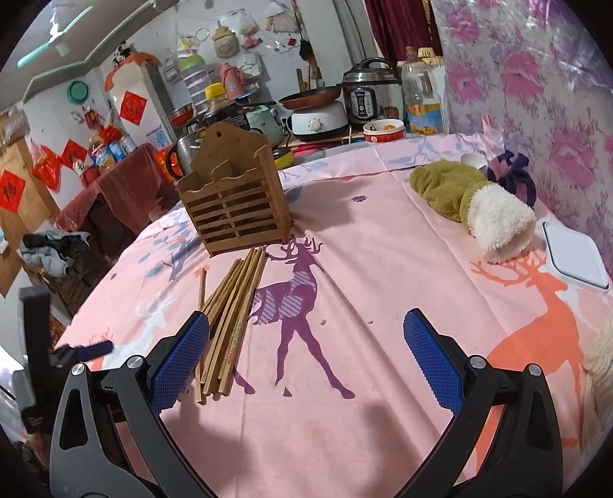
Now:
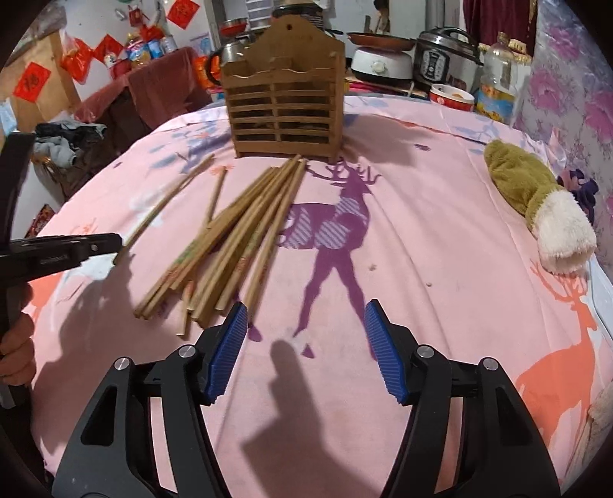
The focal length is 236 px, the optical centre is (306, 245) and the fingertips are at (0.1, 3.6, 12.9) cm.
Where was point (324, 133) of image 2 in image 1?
[271, 221]
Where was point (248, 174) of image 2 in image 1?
[222, 270]
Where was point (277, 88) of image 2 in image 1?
[223, 195]
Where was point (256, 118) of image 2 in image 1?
[216, 223]
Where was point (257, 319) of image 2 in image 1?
[248, 379]
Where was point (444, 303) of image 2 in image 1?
[385, 333]
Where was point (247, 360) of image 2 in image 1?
[247, 407]
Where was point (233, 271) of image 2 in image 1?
[227, 349]
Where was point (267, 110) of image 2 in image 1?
[222, 214]
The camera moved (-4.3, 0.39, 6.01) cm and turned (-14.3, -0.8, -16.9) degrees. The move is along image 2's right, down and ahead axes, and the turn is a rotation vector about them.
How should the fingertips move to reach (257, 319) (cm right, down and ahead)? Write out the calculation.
In image 1: (248, 379)
Lens distortion: too large to triangulate
Estimated depth ≈ 14.6 cm
Right of the camera ≈ -3.2 cm
Down from the camera ≈ 4.9 cm
From the fingertips = (right, down, depth) − fingertips = (-3.2, 4.9, 14.6) − (0.1, 3.6, 12.9) = (-3.3, 1.3, 1.7) cm
Is that point where the fingertips would close? maybe
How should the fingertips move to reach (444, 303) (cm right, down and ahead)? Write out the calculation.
In image 1: (385, 333)
Lens distortion: too large to triangulate
Estimated depth ≈ 14.0 cm
Right of the camera ≈ 9.5 cm
Down from the camera ≈ 4.1 cm
From the fingertips = (right, down, depth) − fingertips = (9.5, 4.1, 14.0) − (0.1, 3.6, 12.9) = (9.4, 0.5, 1.1) cm
Is that point where the fingertips would close? no
